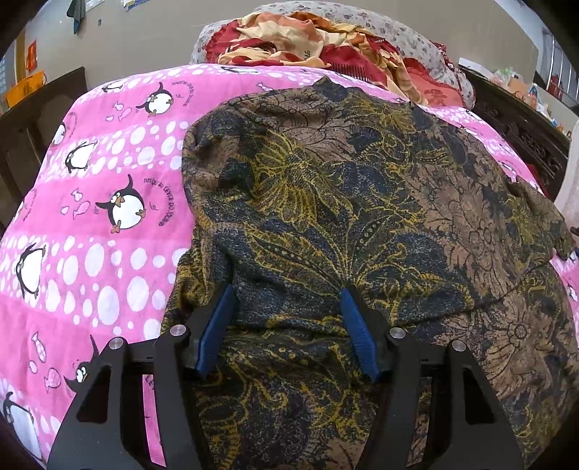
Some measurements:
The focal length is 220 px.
The distance from the camera to pixel (140,285) is 11.2 centimetres.
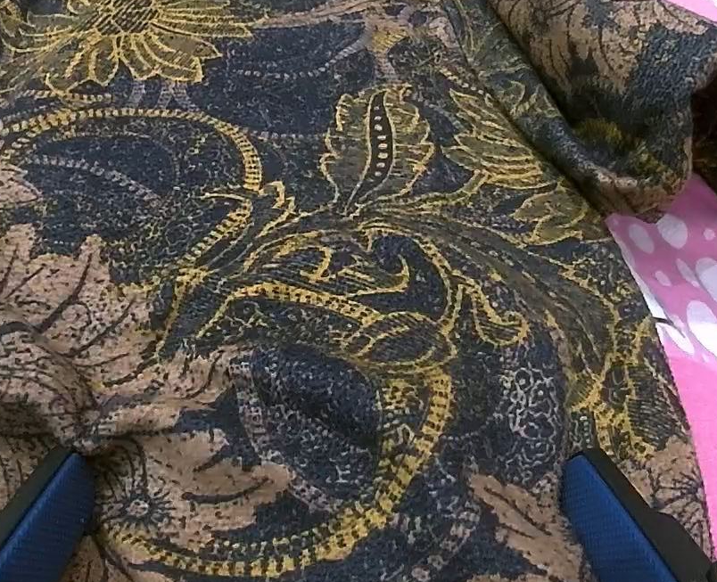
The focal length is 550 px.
The distance from the camera to pixel (153,188) is 14.2 centimetres.
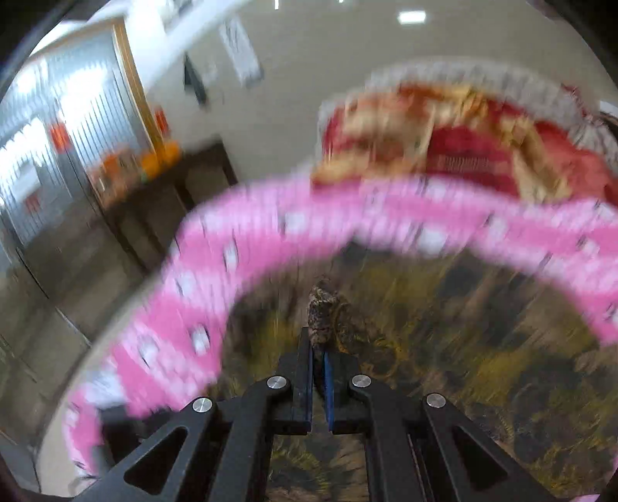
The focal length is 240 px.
The distance from the camera to pixel (173,204) is 192.3 centimetres.
